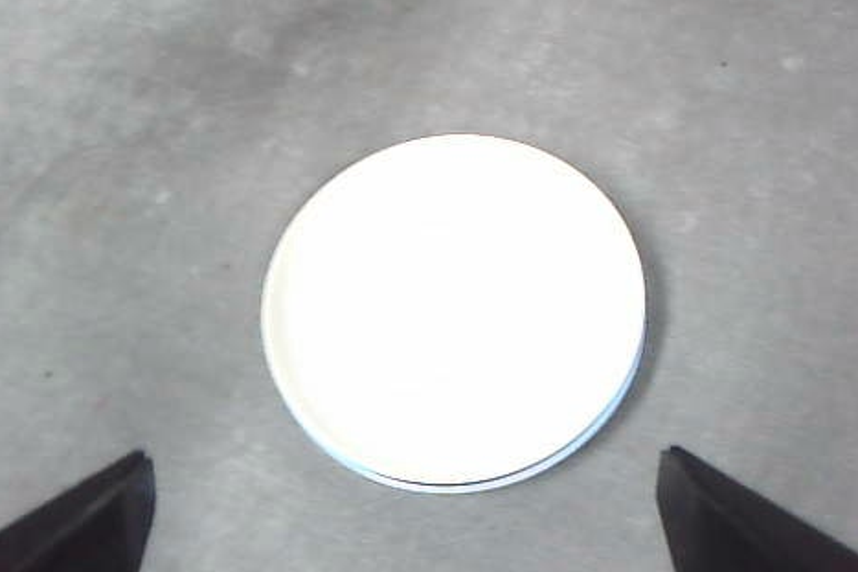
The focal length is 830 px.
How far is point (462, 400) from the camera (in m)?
0.438
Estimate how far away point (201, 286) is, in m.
0.507
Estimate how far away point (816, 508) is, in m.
0.385
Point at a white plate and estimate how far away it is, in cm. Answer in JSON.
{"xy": [454, 298], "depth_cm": 47.1}
